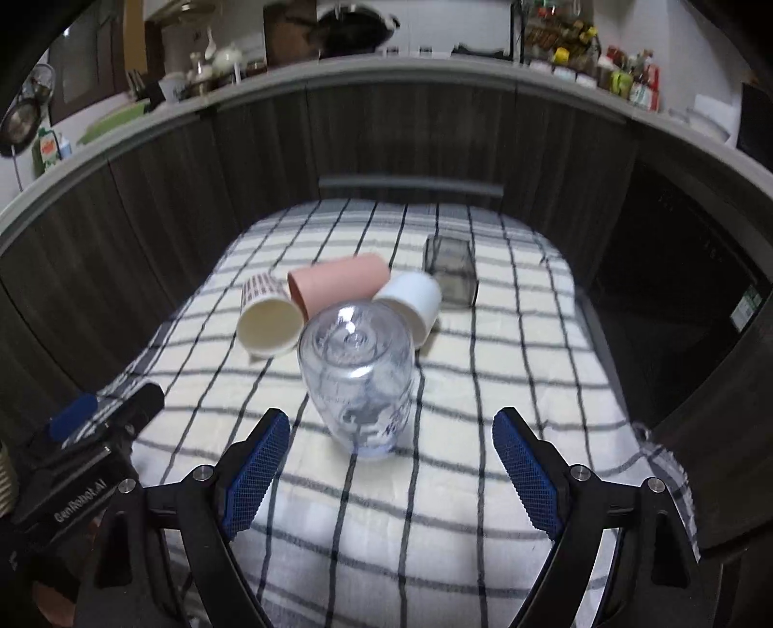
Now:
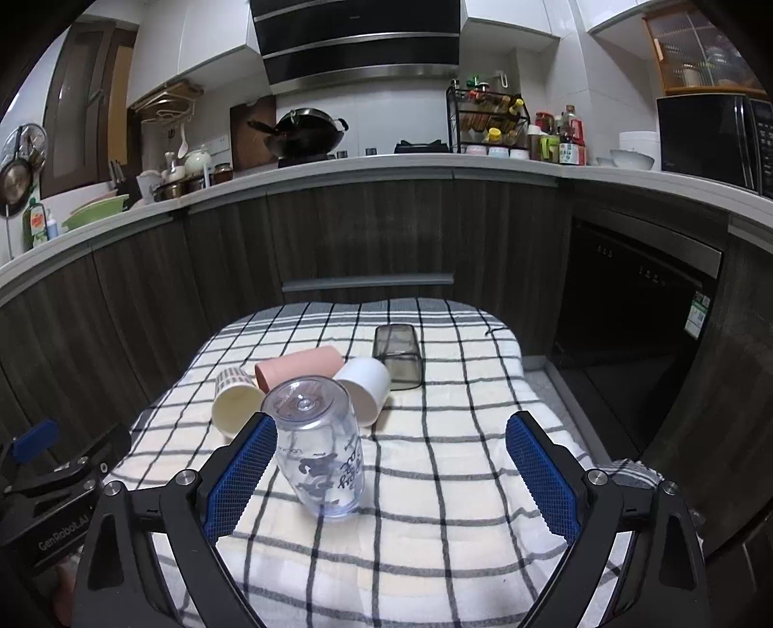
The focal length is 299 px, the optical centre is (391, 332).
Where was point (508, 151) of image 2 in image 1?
[576, 75]
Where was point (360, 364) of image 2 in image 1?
[409, 281]
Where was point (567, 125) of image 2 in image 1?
[642, 68]
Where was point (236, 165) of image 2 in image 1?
[270, 62]
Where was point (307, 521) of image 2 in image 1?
[339, 459]
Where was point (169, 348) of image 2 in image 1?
[193, 248]
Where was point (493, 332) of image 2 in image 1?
[548, 260]
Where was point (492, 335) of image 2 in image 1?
[547, 263]
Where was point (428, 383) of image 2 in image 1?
[478, 307]
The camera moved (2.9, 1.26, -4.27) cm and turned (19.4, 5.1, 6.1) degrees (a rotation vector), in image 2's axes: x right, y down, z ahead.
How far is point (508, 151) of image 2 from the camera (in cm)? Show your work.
Match in image 1: (576, 75)
Lens distortion: too large to triangulate
Estimated depth ≈ 98.4 cm
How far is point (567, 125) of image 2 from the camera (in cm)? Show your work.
Match in image 1: (642, 68)
Lens distortion: too large to triangulate
Estimated depth ≈ 73.8 cm
